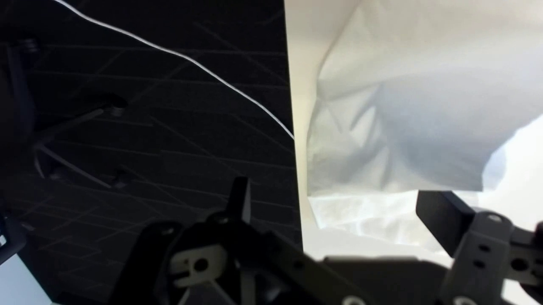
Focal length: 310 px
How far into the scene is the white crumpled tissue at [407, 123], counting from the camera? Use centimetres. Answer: About 19.5 cm.
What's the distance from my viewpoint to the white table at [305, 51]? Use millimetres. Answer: Roughly 190 mm.
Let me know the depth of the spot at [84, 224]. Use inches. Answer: Around 66.2 in.
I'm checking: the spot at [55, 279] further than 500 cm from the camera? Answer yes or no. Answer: no
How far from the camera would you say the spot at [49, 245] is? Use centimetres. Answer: 191.5 cm from the camera.
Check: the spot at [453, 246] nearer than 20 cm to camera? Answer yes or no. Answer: yes
